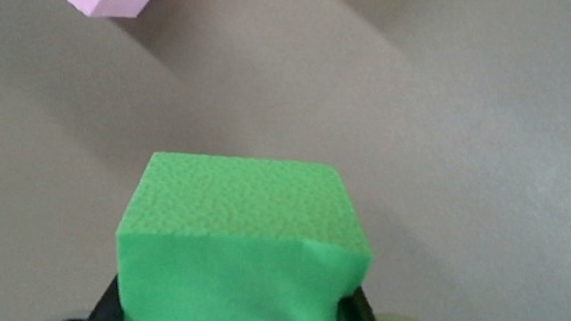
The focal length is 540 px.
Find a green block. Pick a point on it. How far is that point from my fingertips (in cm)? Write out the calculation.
Where the fingertips would meet: pixel (238, 305), depth: about 16.4 cm
Green block: pixel (242, 251), depth: about 12.3 cm
Forward = object depth - fingertip depth = 12.3 - 16.4 = -4.1 cm
Right of the fingertips: about 0.3 cm
Down from the fingertips: about -2.8 cm
Straight-line distance = sqrt(forward^2 + right^2 + down^2) = sqrt((-4.1)^2 + 0.3^2 + (-2.8)^2) = 5.0 cm
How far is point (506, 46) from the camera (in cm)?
26.0
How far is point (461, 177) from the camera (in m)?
0.27
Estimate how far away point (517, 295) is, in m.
0.28
